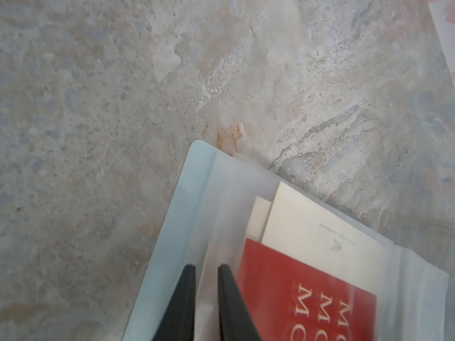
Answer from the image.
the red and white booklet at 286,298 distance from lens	12.3 cm.
